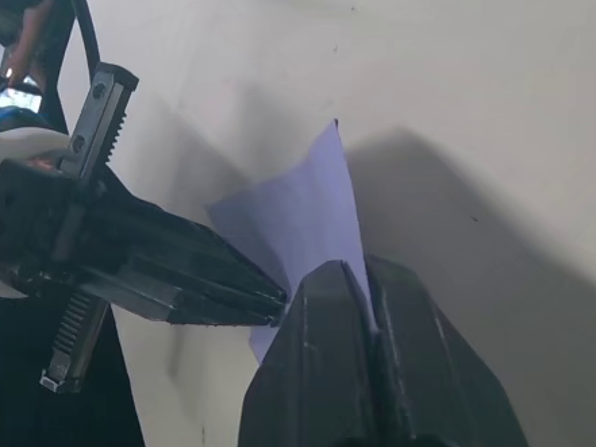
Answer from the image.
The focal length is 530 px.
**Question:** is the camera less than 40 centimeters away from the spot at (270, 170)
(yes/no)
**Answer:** yes

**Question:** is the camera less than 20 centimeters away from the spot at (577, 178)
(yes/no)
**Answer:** yes

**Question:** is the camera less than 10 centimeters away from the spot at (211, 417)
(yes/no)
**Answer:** no

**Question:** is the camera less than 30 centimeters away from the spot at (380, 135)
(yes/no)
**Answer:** yes

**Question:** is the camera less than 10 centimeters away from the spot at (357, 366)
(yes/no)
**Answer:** yes

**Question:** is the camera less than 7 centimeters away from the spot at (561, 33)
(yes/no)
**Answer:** no

